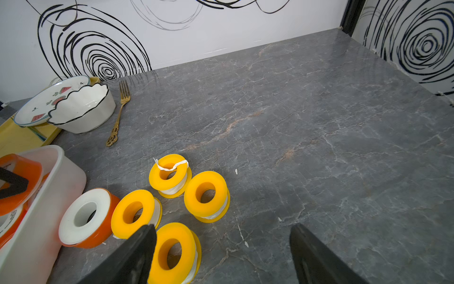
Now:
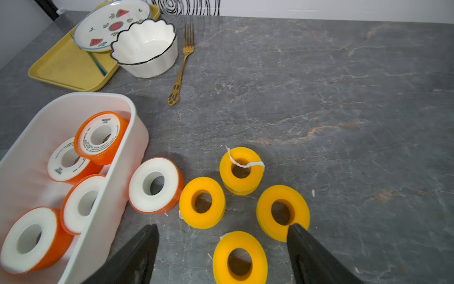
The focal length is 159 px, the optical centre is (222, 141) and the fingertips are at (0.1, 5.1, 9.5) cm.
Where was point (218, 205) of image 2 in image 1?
[149, 208]
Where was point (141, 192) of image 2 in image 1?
[72, 226]
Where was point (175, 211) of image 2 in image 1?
[112, 236]
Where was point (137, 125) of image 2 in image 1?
[67, 165]
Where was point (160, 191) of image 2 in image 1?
[92, 218]
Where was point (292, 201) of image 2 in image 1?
[212, 180]
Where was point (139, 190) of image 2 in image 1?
[69, 226]
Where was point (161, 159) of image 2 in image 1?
[94, 190]
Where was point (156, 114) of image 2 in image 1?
[96, 157]
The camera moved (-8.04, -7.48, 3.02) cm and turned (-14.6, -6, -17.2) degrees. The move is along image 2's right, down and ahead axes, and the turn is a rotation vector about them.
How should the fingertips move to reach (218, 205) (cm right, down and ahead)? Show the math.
Same point in image 1: (149, 208)
Lens distortion: small
Without the rotation = (149, 208) rotated by (14.6, 6, 17.2) degrees = (162, 143)
Shift in y = 143 − 205 = -62 px
Pixels from centre = 143 − 141 = 2 px
Depth = (focal length × move down − pixels from centre × move ahead) / shift = (159 × (-7.48) − 2 × 3.02) / (-62) = (-1189.32 − 6.04) / (-62) = -1195.36 / (-62) = 19.3 cm
Right of the camera ≈ -0.4 cm
Down from the camera ≈ 7.3 cm
From the fingertips = (right, down, depth) − fingertips = (-0.4, 7.3, 19.3) − (0.1, 5.1, 9.5) = (-0.5, 2.2, 9.8) cm
Is that point where the fingertips would close? no
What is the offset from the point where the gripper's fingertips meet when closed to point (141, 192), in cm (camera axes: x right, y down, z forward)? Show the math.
Same point in image 1: (72, 226)
Lens distortion: small
Without the rotation = (72, 226) rotated by (14.6, 6, 17.2) degrees = (98, 137)
Shift in y = 137 − 192 = -55 px
Pixels from centre = 137 − 141 = -4 px
Depth = (focal length × move down − pixels from centre × move ahead) / shift = (159 × (-7.48) − (-4) × 3.02) / (-55) = (-1189.32 − (-12.08)) / (-55) = -1177.24 / (-55) = 21.4 cm
Right of the camera ≈ -10.8 cm
Down from the camera ≈ 6.4 cm
From the fingertips = (right, down, depth) − fingertips = (-10.8, 6.4, 21.4) − (0.1, 5.1, 9.5) = (-10.9, 1.3, 11.9) cm
Is that point where the fingertips would close? no
